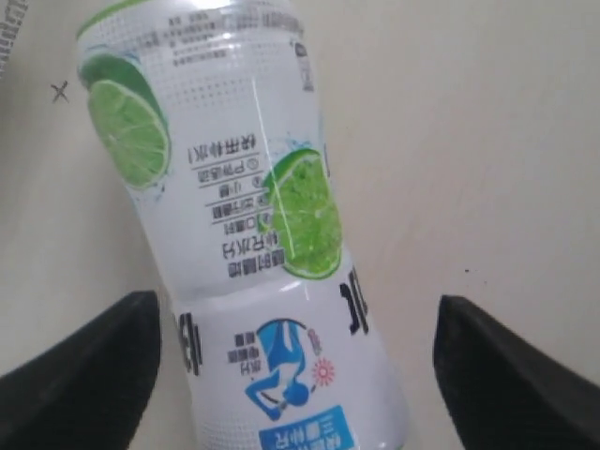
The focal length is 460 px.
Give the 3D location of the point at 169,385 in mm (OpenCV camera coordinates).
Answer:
(-54, 76, 194)

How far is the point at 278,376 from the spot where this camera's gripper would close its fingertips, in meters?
0.015

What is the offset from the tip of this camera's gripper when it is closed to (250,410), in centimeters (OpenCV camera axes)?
(-1.4, 2.2, 0.3)

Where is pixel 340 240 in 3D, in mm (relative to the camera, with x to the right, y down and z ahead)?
(13, 11, 142)

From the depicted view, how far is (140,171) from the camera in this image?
0.404 ft

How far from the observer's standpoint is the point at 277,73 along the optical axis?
0.124 m

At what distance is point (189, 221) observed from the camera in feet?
0.399

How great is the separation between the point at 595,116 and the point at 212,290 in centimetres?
16.2

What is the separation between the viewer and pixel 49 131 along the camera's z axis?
0.613 ft

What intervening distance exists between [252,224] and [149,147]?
3.3cm

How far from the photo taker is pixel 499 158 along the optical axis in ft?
0.605

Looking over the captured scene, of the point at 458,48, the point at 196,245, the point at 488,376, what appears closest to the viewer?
the point at 488,376

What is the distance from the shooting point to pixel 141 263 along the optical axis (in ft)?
0.624

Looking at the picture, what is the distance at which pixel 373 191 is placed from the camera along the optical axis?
186 mm

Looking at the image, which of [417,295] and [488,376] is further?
[417,295]

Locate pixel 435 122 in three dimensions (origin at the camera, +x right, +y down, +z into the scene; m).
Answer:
(0.055, -0.033, 0.184)

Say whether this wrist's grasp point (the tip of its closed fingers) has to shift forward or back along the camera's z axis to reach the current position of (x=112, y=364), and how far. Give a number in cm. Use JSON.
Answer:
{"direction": "back", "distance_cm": 2.8}

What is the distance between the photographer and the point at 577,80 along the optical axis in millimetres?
182

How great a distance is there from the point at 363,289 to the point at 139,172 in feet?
0.344

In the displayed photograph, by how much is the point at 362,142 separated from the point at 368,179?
0.049 feet

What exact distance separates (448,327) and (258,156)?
6.3 centimetres

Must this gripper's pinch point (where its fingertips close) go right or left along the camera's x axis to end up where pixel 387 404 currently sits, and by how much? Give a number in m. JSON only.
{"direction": "right", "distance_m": 0.024}

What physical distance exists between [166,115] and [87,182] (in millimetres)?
88

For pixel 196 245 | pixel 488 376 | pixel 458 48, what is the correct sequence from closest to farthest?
1. pixel 488 376
2. pixel 196 245
3. pixel 458 48

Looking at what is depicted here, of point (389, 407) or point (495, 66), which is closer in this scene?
point (389, 407)

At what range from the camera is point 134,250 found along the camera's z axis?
19.0 cm
